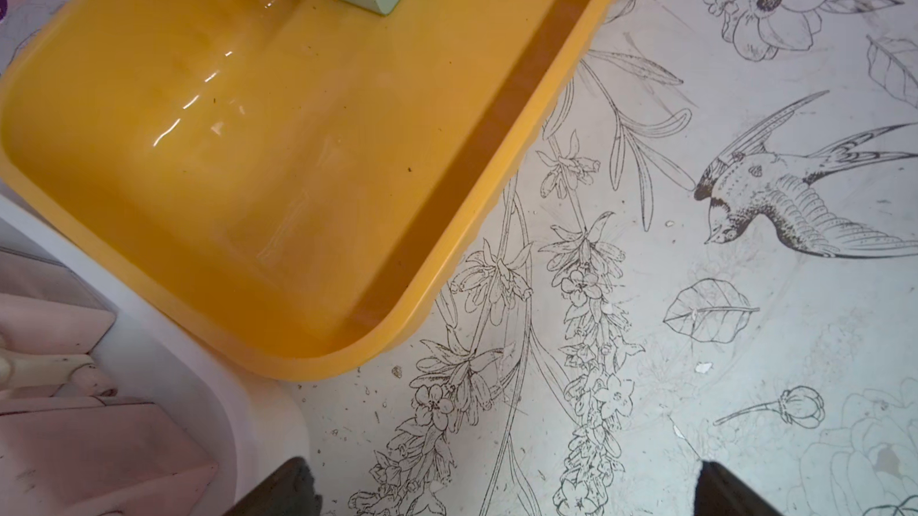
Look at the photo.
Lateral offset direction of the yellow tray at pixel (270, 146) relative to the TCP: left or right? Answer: left
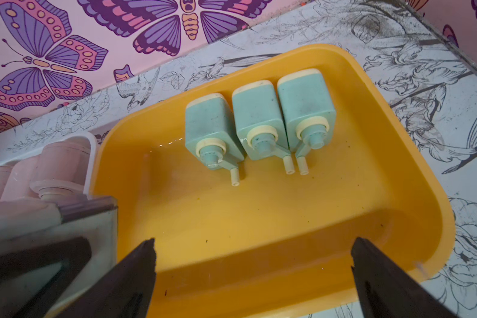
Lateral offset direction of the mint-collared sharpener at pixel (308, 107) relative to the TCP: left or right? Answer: right
